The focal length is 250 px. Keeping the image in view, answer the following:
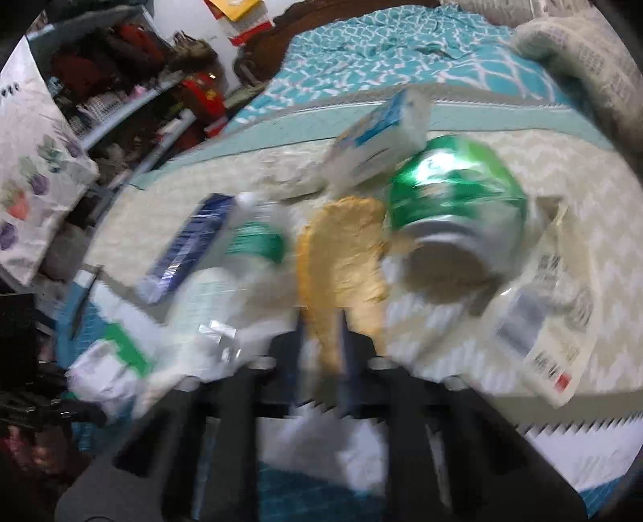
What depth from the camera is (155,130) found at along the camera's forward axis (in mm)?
1243

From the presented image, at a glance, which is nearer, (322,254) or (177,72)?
(322,254)

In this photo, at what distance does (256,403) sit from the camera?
62 mm

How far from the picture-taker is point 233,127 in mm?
523

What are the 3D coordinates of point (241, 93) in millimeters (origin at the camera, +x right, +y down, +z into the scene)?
(-618, -1280, 1533)

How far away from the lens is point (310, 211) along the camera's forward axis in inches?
8.76

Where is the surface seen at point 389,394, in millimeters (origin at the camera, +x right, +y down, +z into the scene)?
(20, 41, 66)

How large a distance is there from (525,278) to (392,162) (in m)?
0.12

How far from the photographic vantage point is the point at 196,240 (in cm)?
17.5

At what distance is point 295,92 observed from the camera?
0.62m

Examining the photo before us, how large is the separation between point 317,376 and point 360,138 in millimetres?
156

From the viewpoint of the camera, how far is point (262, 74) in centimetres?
159.8

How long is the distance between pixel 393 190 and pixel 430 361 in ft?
0.32

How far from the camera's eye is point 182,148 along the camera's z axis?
1.50m

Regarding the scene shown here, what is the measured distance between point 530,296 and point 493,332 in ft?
0.12

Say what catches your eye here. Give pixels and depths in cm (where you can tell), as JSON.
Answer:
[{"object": "orange peel", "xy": [342, 257], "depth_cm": 14.2}, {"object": "flat white packet", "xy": [542, 321]}, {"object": "can", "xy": [454, 209], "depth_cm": 10.6}]

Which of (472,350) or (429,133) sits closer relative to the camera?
(472,350)

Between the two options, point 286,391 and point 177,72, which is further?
point 177,72
